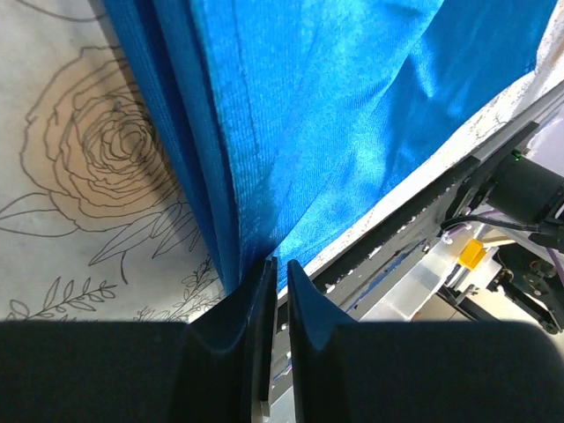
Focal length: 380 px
pixel (x=296, y=21)–the napkin at pixel (x=331, y=87) distance (millimetres) = 29
Euclidean distance pixel (x=80, y=165) to pixel (x=117, y=315) (millimetres) = 51
the napkin at pixel (x=331, y=87) distance to camera (millimetres) = 114
pixel (x=146, y=226) distance from viewpoint (millimetres) = 93
pixel (x=283, y=133) to pixel (x=20, y=266) dist (millimetres) = 70
pixel (x=283, y=133) camera distance (millimetres) = 107
